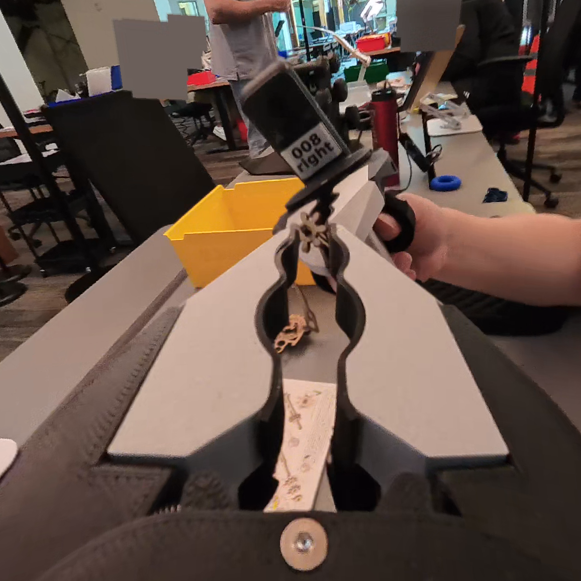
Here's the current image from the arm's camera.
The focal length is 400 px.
Input: What depth does the camera see the spot at (68, 349) at (inches)? Use a full sentence.
Output: Along the camera's viewing axis, the spot at (68, 349) is 22.9 inches out.
Input: distance from camera to the spot at (74, 380) (inches)? Use a full sentence.
Output: The camera is separated from the spot at (74, 380) by 20.5 inches.
Input: Which of these two is further from the camera: the spot at (27, 479), the spot at (566, 245)? Use a full sentence.
Output: Of the spot at (27, 479) and the spot at (566, 245), the more remote from the camera is the spot at (566, 245).
